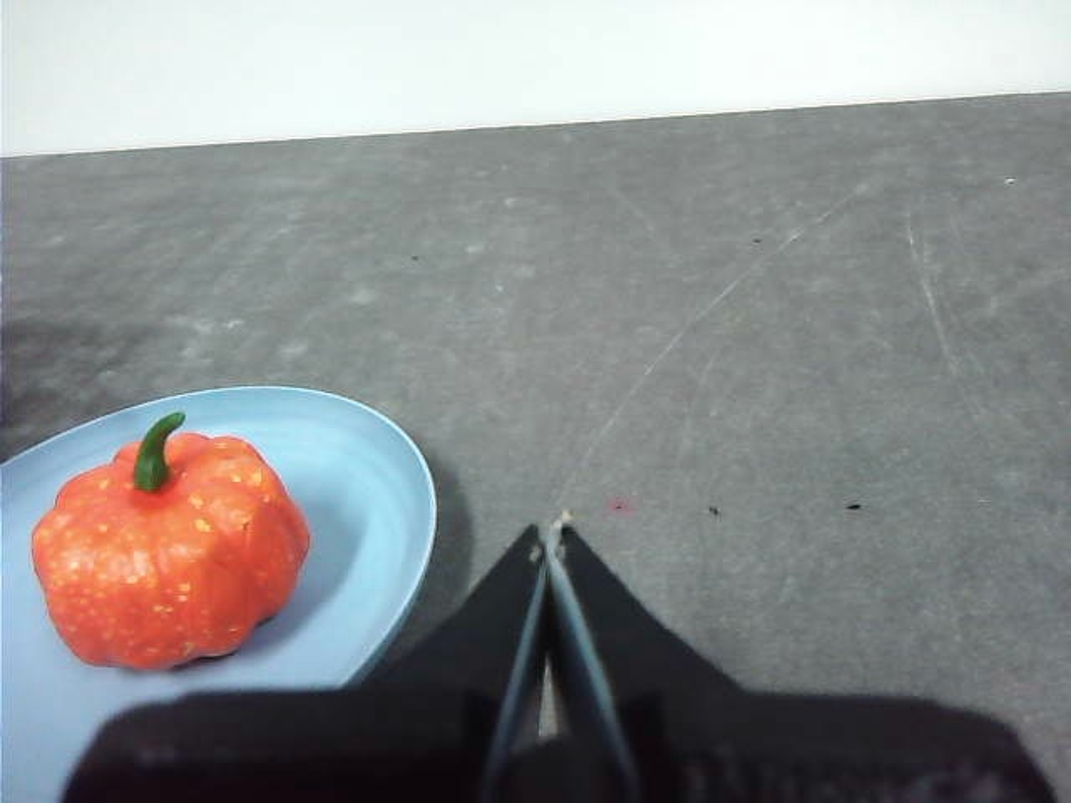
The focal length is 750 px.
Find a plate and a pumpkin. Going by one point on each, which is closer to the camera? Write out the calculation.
Plate: at (355, 472), depth ≈ 31.6 cm
Pumpkin: at (169, 547), depth ≈ 22.3 cm
Comparison: 22.3 < 31.6
Answer: pumpkin
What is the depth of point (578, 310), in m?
0.425
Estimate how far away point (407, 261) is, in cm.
49.2
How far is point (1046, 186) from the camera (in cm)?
51.1
